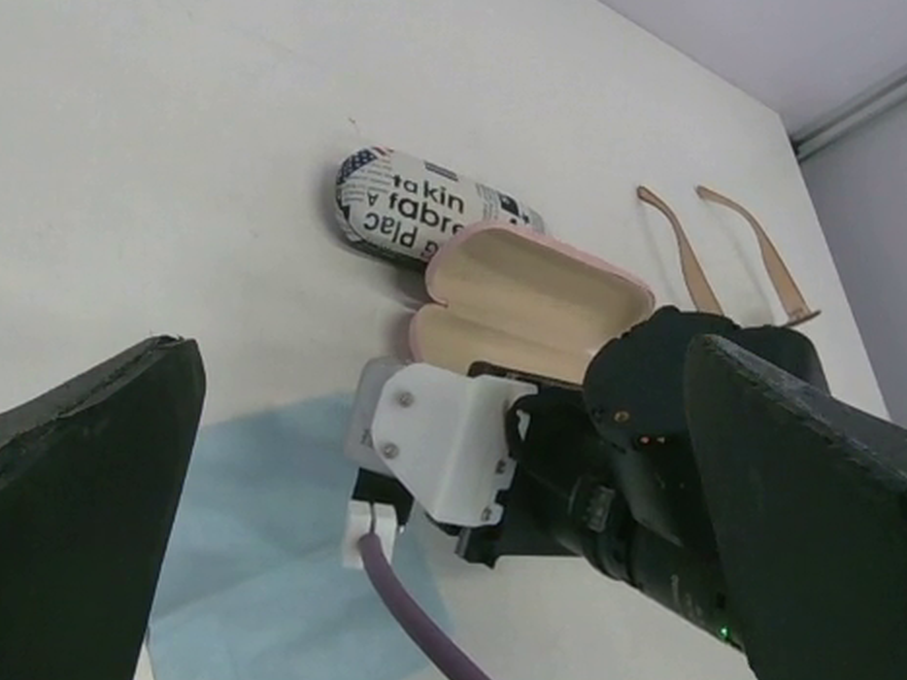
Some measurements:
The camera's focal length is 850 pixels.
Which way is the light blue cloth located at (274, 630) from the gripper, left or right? left
